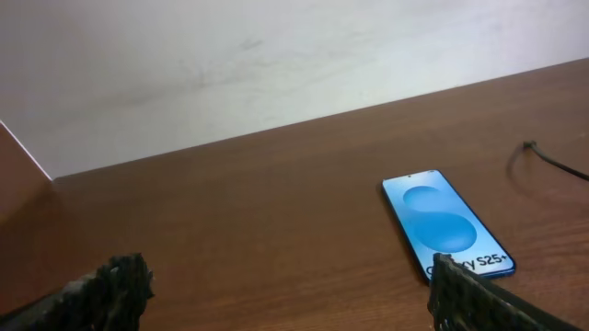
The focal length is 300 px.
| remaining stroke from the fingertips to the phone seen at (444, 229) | 17 centimeters |
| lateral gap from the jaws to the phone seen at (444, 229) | right: 15 centimeters |
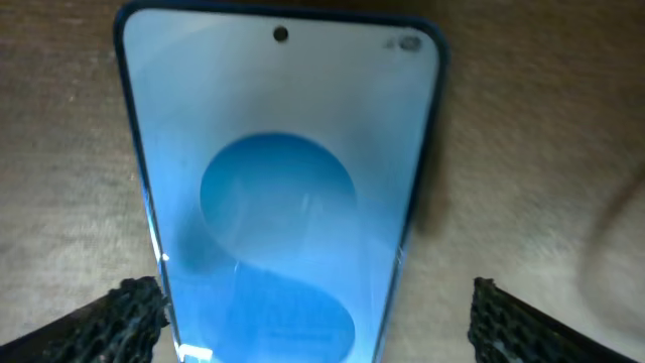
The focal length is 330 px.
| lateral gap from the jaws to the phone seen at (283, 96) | left: 1 centimeter |
